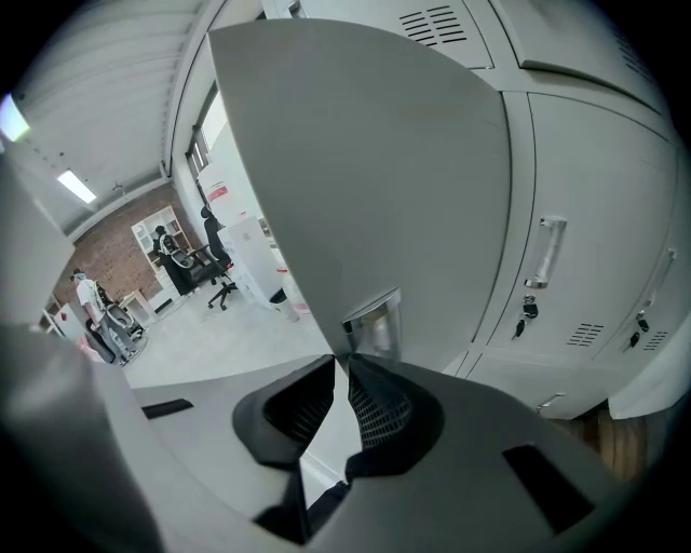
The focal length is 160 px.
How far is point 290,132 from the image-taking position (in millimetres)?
62

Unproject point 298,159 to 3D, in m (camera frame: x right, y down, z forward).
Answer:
(-0.021, -0.056, 0.068)

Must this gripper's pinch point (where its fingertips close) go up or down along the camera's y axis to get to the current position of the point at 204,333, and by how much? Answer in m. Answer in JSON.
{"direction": "down", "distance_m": 0.631}

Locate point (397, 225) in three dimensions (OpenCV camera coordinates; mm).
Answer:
(36, -31, 99)

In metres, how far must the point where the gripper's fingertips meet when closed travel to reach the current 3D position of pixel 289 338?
1.185

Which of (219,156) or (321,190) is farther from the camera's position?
(219,156)

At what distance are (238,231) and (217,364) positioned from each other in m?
1.137

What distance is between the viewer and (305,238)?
0.269ft

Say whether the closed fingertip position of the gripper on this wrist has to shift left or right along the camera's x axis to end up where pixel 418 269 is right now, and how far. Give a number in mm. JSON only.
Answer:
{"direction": "right", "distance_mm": 64}

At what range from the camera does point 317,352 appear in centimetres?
98.4

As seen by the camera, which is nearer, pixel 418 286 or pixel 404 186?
pixel 404 186

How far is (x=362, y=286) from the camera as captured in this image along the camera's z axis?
10.1 centimetres

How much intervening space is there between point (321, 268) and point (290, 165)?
0.182 ft

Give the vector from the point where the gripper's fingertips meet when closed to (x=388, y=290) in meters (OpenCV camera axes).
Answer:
(0.039, -0.042, 0.001)

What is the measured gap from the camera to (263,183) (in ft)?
0.216

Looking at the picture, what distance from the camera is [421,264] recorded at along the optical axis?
0.114 meters

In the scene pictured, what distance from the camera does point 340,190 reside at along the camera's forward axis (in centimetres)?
8.1

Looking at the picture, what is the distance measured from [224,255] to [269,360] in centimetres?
141.1

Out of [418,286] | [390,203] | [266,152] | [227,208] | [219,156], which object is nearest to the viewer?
[266,152]

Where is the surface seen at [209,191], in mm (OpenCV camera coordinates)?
(-1018, -639, 979)

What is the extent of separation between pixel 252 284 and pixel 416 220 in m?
1.529

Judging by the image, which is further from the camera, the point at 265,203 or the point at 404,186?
the point at 404,186

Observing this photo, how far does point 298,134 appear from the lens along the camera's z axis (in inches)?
2.51

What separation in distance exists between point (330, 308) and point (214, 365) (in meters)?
1.665

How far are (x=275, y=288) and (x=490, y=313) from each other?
1455 millimetres

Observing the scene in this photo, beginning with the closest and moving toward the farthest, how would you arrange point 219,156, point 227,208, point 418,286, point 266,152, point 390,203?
point 266,152, point 390,203, point 418,286, point 227,208, point 219,156

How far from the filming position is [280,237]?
7.6 centimetres
